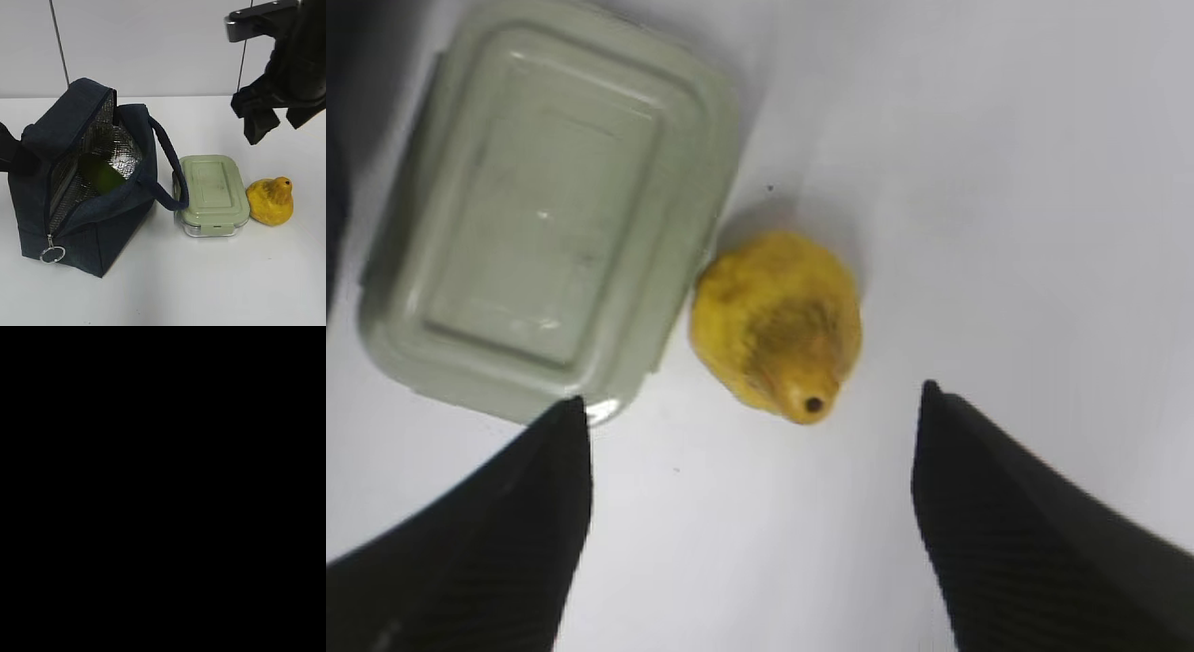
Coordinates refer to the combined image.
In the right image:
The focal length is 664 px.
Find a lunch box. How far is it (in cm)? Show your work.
Location: (550, 204)
Endpoints: (401, 161), (699, 267)
Size in pixels = sqrt((699 - 401)**2 + (267 - 161)**2) = 316 px
True size ~ 10.8 cm
Depth = focal length * true size / size in pixels = 664 * 10.8 / 316 = 22.7 cm
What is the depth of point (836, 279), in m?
0.250
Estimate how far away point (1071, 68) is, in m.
0.297
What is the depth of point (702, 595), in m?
0.311
